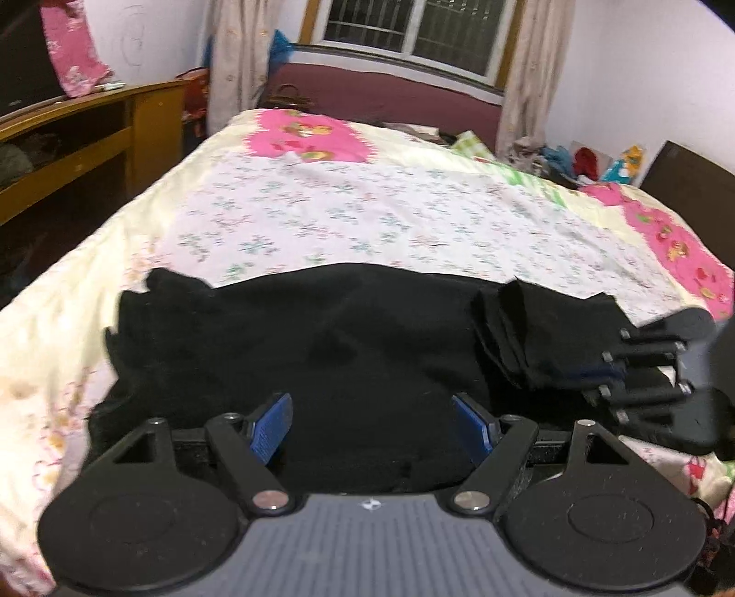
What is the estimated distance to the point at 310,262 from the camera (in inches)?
14.43

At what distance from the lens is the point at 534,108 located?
70.29 inches

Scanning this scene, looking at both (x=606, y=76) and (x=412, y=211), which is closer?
(x=412, y=211)

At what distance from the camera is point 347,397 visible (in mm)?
220

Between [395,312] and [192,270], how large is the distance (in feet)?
0.684

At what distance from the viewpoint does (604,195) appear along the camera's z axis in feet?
3.786

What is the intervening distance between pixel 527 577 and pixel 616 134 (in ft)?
8.237

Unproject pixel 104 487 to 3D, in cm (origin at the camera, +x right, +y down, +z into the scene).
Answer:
(-5.7, 3.7, 5.0)

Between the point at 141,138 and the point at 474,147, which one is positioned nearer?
the point at 141,138

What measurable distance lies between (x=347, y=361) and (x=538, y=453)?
0.554ft

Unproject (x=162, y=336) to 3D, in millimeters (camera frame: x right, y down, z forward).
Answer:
(-119, 12, 174)

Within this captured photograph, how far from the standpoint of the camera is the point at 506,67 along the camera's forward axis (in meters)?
1.769

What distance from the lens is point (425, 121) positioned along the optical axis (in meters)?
1.910

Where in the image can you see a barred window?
(423, 36)

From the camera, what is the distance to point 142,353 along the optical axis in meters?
0.157

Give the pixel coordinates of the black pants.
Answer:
(321, 349)

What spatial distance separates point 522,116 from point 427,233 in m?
2.102

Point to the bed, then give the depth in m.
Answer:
(321, 215), 0.457 m

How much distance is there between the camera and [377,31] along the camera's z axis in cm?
171.5

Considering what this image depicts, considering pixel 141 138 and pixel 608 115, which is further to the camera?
pixel 608 115
